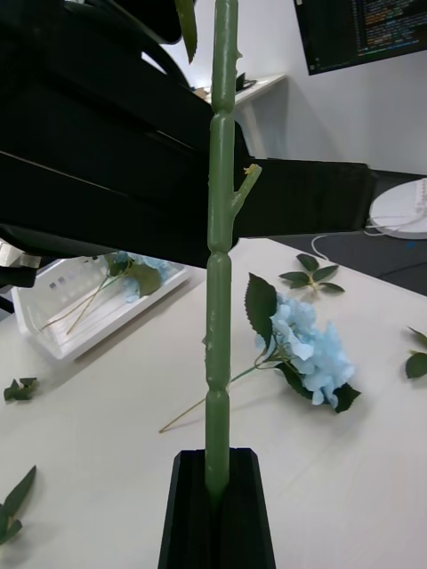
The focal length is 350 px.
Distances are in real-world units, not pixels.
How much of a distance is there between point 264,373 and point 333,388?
4.80 inches

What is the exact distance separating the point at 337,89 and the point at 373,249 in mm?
1169

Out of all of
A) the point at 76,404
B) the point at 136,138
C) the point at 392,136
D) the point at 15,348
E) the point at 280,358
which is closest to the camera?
the point at 136,138

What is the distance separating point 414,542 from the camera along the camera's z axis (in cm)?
31.9

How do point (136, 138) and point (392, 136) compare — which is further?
point (392, 136)

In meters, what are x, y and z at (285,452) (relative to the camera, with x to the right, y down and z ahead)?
(0.093, 0.204, 0.425)

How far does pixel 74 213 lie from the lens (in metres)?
0.107

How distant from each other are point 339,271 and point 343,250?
4.479 feet

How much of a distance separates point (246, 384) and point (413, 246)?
1.561 metres

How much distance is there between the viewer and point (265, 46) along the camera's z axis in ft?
8.155

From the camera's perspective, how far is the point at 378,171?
237.7cm

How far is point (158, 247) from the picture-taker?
12.9 centimetres

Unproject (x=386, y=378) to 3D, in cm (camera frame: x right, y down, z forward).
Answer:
(23.0, 12.0, 44.9)

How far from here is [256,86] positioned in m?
2.610

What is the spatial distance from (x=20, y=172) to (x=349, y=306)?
55.4 cm

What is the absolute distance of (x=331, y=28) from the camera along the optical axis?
5.247ft

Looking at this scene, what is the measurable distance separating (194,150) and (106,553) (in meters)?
0.480

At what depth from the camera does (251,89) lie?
8.552 feet

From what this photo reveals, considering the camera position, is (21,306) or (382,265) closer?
(21,306)

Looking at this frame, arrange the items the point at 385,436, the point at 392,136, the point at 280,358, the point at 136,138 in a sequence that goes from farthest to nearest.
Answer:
the point at 392,136 > the point at 280,358 > the point at 385,436 > the point at 136,138

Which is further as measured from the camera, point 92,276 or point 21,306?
point 92,276

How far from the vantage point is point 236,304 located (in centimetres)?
67.6

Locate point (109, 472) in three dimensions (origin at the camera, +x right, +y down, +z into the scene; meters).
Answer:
(-0.141, 0.265, 0.492)
